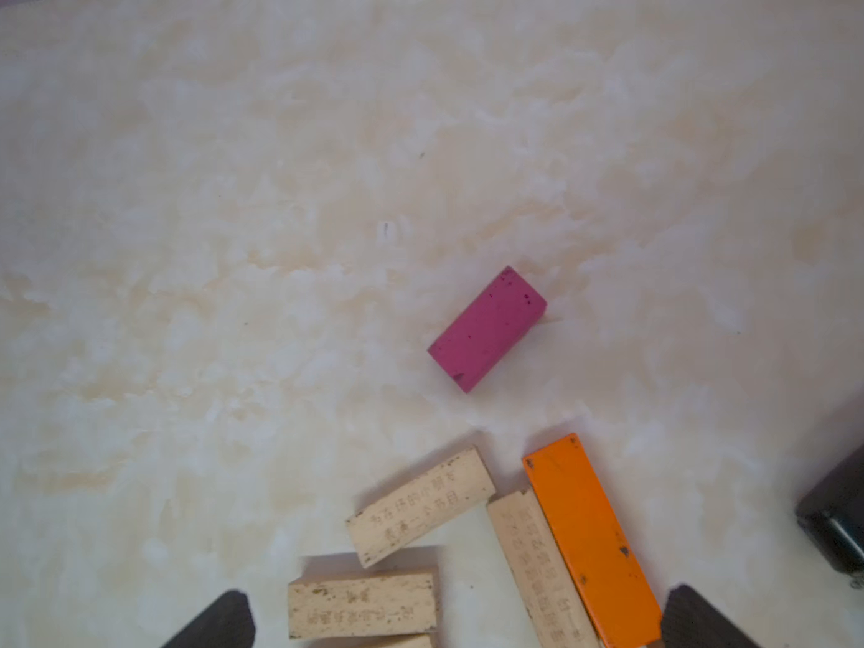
If image x increased to the left instead, would the x of the orange block near (590, 538) minus the x of the plain block near (387, 602) be positive or negative?
(A) negative
(B) positive
A
Pulling a string tight with the orange block near (590, 538) as the anchor and the plain block near (387, 602) as the far end, which way does it stretch in the image, right or left?
(A) left
(B) right
A
